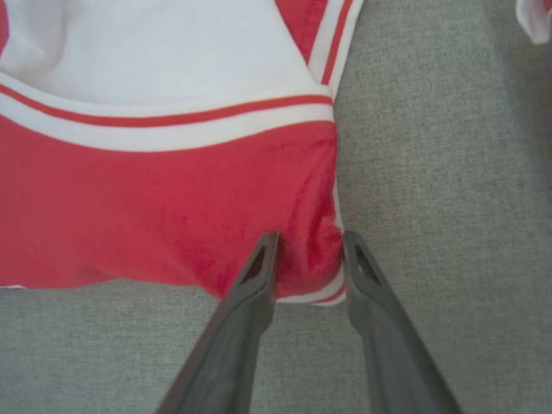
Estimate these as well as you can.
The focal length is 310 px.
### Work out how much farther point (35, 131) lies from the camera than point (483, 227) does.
roughly 0.042m

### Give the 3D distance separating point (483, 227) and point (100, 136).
roughly 0.148m

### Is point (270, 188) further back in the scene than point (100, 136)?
no

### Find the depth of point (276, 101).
roughly 0.110m

